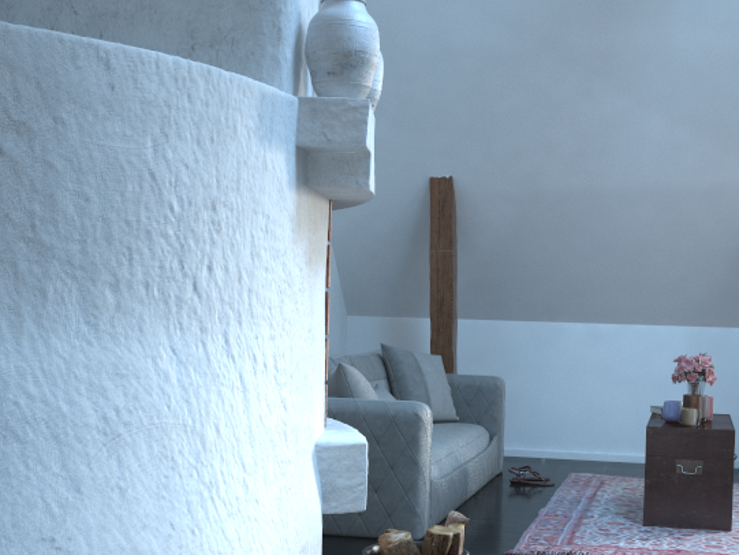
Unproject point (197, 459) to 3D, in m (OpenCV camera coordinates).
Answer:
(-0.37, 0.40, 2.66)

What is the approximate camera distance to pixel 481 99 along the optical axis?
289 inches

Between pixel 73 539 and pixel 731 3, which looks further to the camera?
pixel 731 3

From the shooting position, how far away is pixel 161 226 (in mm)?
2726

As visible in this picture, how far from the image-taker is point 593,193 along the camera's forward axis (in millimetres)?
7598

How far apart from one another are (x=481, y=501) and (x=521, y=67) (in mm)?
2551

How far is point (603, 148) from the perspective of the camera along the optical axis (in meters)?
7.38

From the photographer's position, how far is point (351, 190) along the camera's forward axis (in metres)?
3.47

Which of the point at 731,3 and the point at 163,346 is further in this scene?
the point at 731,3

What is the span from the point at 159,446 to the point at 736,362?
6185 millimetres

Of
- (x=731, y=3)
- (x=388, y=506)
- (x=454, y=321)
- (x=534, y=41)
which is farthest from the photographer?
(x=454, y=321)

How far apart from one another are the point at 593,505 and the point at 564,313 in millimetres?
2150

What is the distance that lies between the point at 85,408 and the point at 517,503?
13.9ft

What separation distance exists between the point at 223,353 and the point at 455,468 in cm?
355

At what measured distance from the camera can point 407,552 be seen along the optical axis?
11.6 feet

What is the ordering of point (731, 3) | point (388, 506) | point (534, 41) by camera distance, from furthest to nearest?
1. point (534, 41)
2. point (731, 3)
3. point (388, 506)

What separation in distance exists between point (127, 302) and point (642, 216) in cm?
548

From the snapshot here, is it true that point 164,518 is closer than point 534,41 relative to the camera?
Yes

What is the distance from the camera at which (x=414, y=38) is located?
23.6ft

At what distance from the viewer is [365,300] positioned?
28.2 feet

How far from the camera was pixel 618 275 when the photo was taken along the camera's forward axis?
7964mm

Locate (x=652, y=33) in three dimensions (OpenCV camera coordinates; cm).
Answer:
(160, -138, 683)

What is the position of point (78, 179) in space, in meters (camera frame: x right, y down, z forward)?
(-0.60, -0.20, 2.57)
